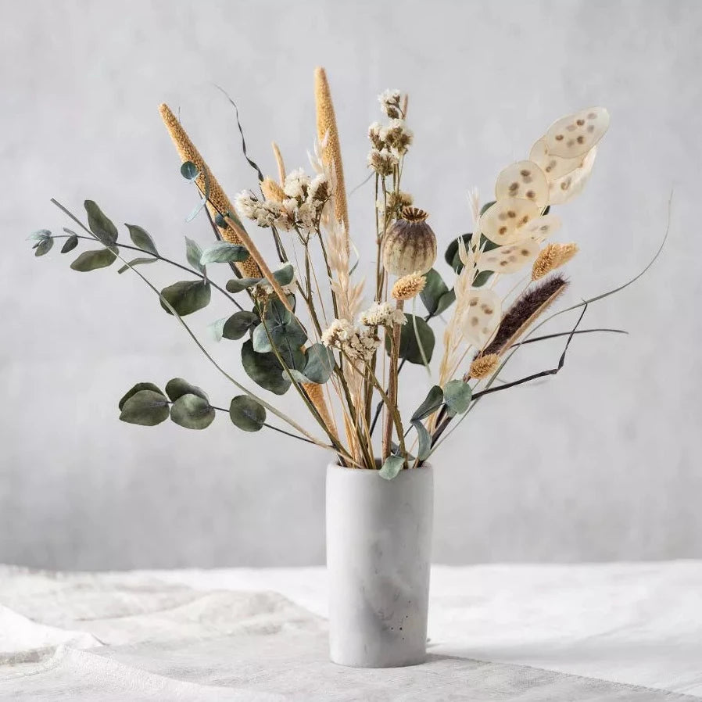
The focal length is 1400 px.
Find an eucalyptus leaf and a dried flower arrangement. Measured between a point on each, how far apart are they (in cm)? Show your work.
Eucalyptus leaf: at (264, 369), depth: about 98.0 cm
Dried flower arrangement: at (331, 288), depth: about 96.4 cm
Difference across the image: about 7.3 cm
Depth difference = 98.0 - 96.4 = 1.6 cm
Distance = sqrt(difference across the image^2 + depth difference^2) = sqrt(7.3^2 + 1.6^2) = 7.5 cm
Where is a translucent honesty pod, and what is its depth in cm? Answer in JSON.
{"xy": [577, 132], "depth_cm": 93.2}
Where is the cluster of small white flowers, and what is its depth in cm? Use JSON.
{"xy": [351, 339], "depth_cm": 89.0}
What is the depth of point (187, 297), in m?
0.972
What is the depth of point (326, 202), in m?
0.932
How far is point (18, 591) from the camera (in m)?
1.257
